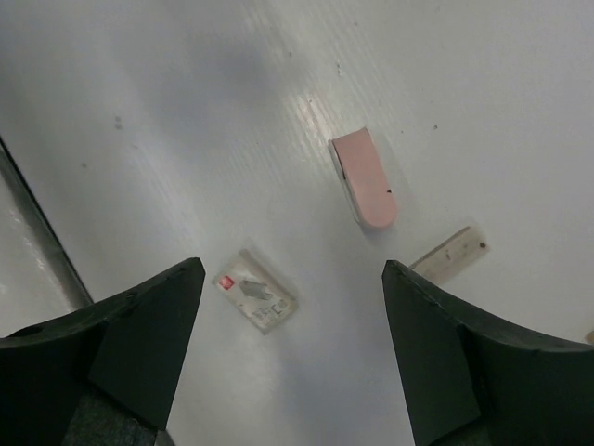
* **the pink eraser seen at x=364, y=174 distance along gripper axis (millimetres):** 82
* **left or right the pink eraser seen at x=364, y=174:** right
